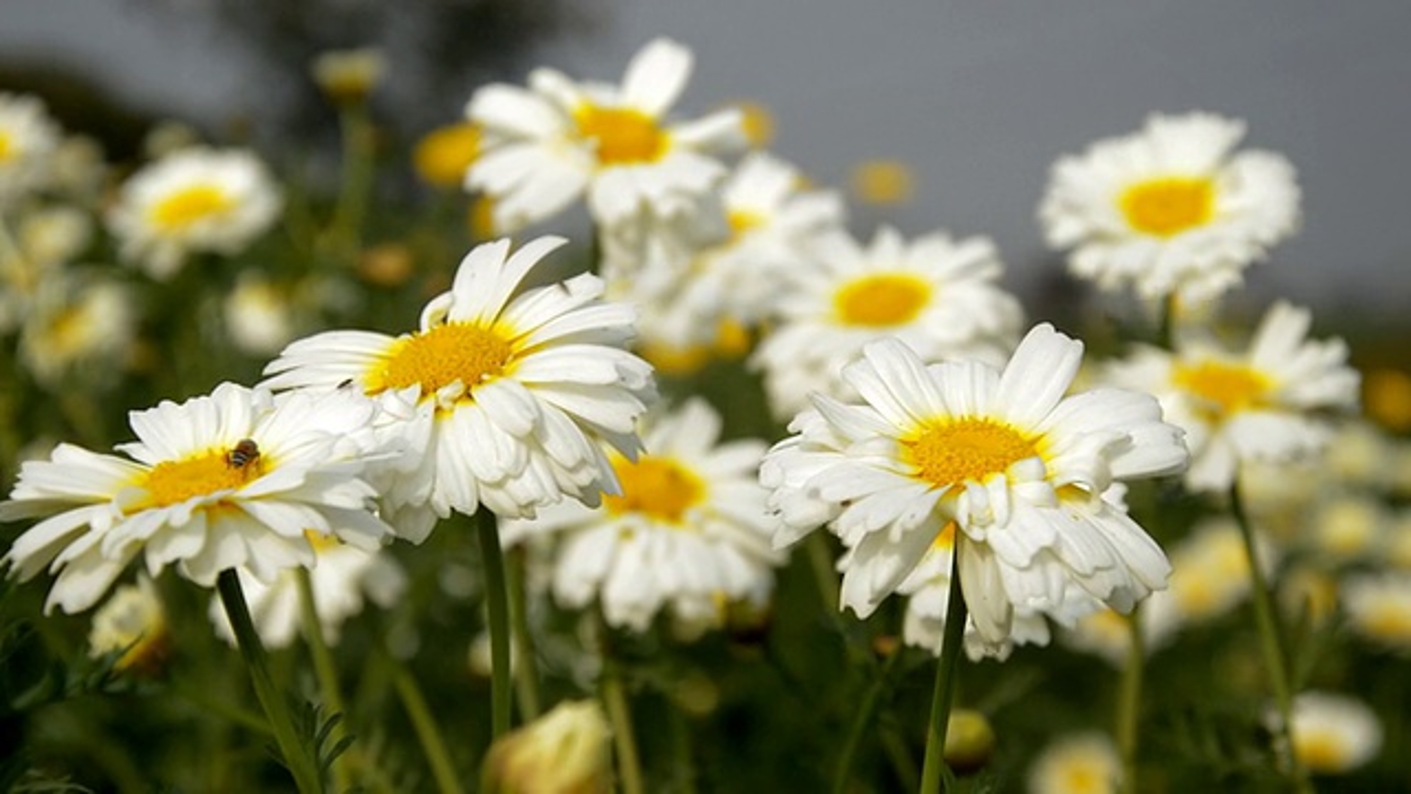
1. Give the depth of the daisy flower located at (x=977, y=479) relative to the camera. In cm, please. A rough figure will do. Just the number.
29
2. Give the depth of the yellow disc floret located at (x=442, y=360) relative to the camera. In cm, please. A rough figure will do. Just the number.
31
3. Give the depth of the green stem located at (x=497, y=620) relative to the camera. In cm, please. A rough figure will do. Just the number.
30
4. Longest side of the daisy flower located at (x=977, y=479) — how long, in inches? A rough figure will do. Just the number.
2
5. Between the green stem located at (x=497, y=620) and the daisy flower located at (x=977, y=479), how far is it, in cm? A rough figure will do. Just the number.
6
